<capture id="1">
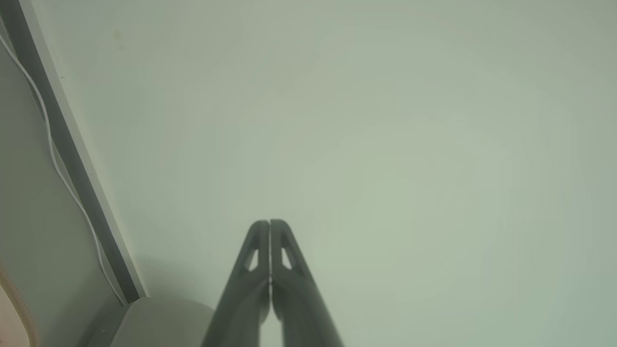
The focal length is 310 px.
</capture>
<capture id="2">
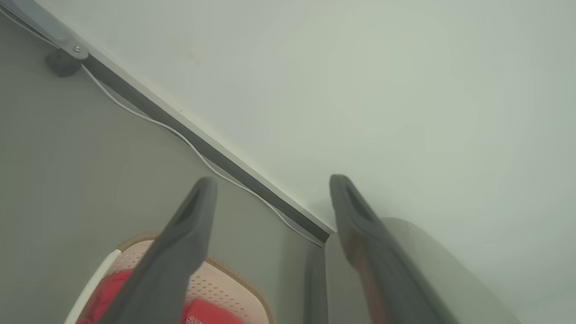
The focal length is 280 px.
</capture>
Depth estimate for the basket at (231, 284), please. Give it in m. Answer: 0.476 metres
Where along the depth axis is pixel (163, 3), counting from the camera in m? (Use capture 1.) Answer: 0.542 metres
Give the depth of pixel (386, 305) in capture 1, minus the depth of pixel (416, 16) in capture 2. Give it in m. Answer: 0.345 metres
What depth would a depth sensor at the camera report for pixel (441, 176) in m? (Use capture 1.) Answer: 0.721 metres
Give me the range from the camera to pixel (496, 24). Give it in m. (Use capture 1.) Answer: 0.595 metres
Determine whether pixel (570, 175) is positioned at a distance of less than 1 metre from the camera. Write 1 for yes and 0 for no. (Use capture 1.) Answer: 1
